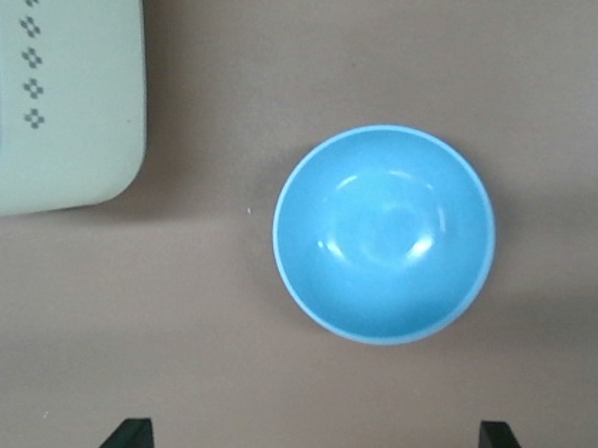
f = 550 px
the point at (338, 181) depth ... 365 mm.
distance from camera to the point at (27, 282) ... 424 mm.
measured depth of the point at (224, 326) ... 407 mm.
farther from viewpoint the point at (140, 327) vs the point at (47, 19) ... The point at (140, 327).
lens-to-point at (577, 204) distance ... 366 mm.
